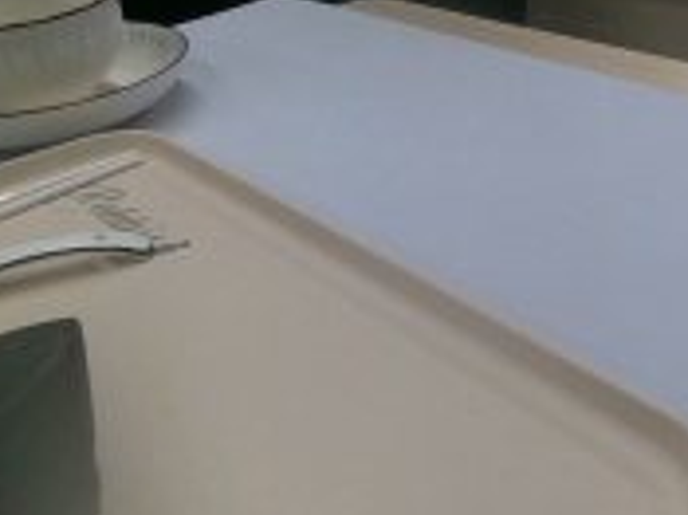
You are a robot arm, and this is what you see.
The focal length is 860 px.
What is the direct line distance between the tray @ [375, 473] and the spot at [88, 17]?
0.332 meters
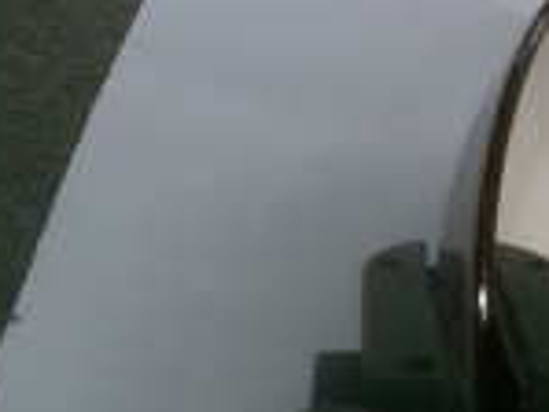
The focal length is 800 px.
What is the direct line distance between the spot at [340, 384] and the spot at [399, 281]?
0.019 meters
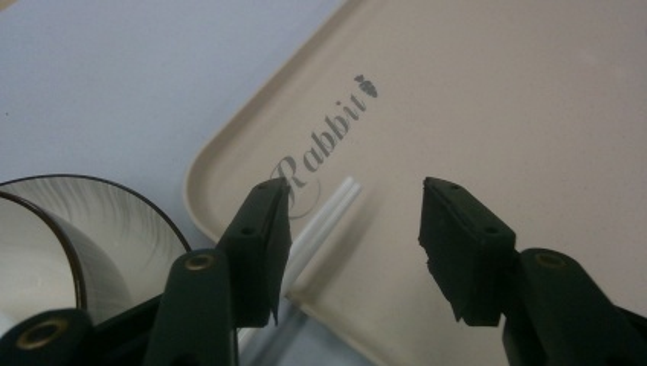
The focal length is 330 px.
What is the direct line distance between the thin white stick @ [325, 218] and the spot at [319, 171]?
0.028 meters
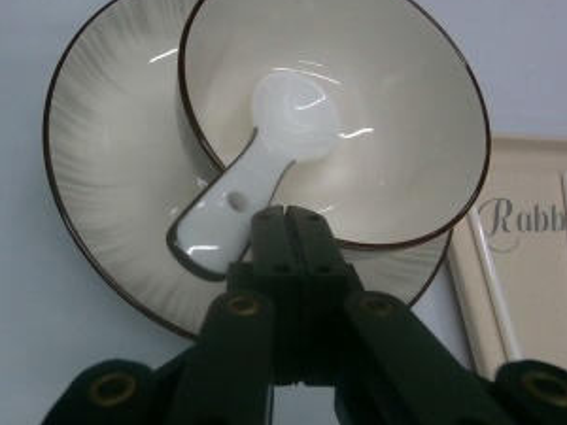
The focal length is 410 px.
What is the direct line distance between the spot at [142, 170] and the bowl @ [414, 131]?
0.121 meters
